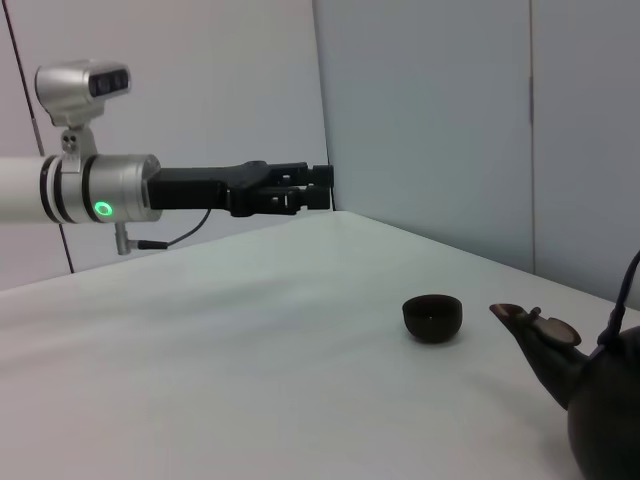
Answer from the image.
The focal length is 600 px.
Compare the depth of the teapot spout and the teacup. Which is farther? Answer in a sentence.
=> Checking the teapot spout against the teacup, the farther from the camera turns out to be the teacup.
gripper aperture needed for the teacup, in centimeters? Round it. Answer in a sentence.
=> The teacup is approximately 5 centimetres in width.
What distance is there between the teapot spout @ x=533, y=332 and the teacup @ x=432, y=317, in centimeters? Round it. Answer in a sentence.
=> Going straight from the teapot spout to the teacup covers 17 centimetres.
